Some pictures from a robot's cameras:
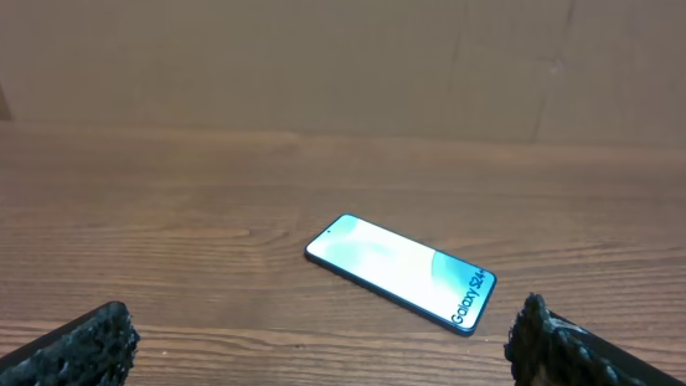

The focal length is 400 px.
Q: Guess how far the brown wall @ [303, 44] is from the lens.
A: About 0.565m.
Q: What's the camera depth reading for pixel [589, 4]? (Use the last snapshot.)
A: About 0.546m.
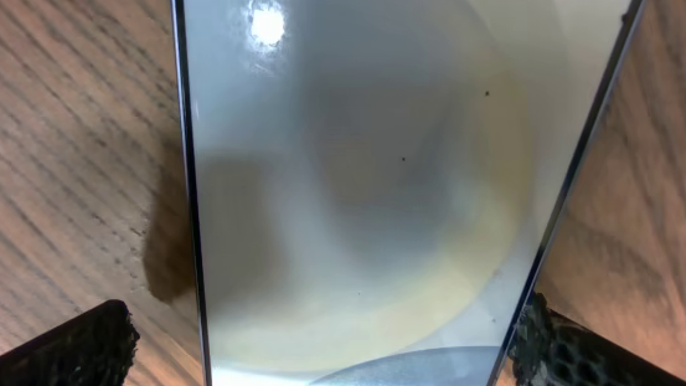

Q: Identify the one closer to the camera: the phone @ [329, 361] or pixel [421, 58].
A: Pixel [421, 58].
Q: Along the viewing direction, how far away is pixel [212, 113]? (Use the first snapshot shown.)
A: About 0.613m.
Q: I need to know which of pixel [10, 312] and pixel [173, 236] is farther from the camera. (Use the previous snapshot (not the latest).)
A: Pixel [173, 236].
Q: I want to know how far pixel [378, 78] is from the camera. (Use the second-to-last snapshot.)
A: About 0.591m.
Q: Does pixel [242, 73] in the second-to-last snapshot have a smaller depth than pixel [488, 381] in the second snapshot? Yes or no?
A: No.
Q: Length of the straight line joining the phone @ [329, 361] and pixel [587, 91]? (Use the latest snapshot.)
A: About 0.091m.
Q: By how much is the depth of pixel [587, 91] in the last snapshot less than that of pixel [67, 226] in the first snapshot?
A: 0.313m.
